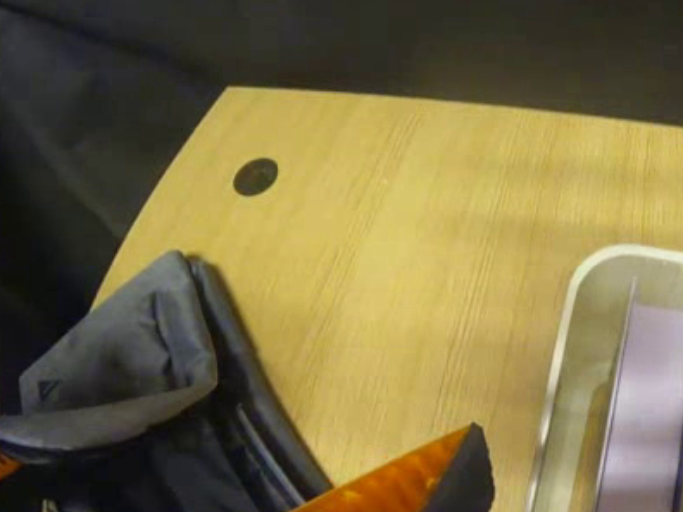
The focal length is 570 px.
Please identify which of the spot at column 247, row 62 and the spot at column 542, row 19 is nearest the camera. The spot at column 542, row 19.
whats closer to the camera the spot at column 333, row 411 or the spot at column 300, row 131 The spot at column 333, row 411.
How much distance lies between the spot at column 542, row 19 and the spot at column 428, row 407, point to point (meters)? 0.377m.
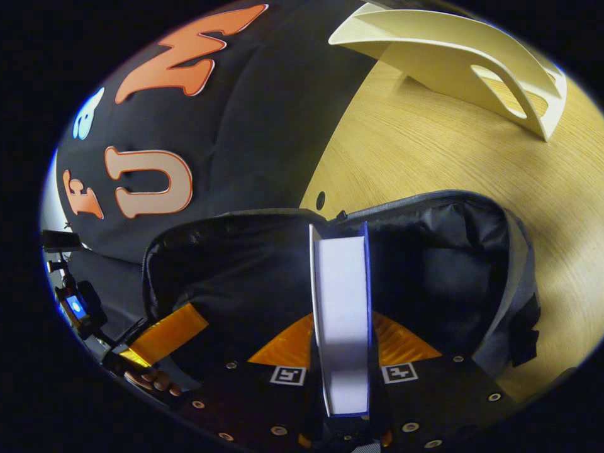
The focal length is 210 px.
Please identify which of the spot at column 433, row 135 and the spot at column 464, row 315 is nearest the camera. The spot at column 464, row 315.
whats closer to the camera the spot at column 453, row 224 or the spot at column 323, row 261 The spot at column 323, row 261.
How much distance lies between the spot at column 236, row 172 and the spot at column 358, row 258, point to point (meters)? 0.540m.
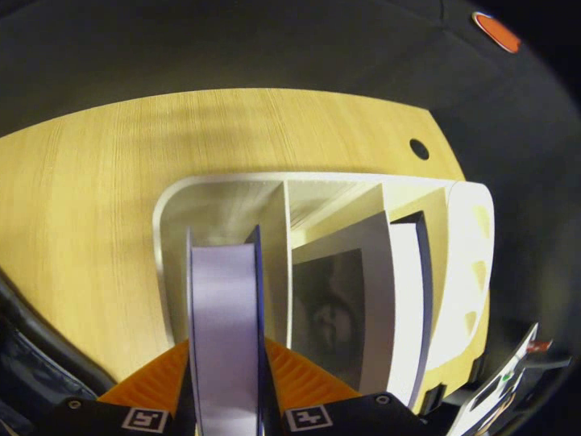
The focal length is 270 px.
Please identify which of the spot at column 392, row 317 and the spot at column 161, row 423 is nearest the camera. The spot at column 161, row 423.
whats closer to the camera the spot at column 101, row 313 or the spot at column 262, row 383 The spot at column 262, row 383.
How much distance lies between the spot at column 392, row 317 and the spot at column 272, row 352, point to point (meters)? 0.066m.
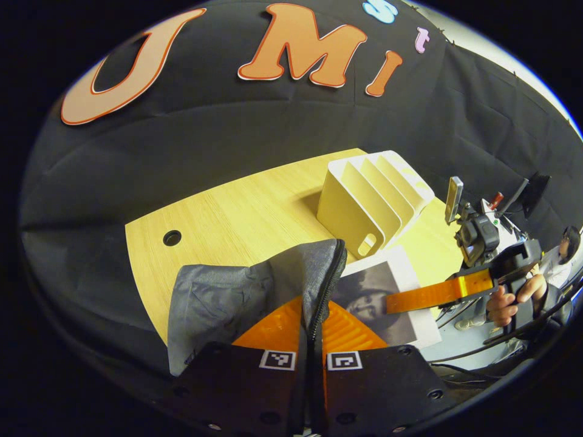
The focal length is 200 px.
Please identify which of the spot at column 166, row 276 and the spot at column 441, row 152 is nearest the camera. The spot at column 166, row 276.
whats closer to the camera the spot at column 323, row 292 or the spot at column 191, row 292 The spot at column 323, row 292.
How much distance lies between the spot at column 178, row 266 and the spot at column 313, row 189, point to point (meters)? 0.505m.
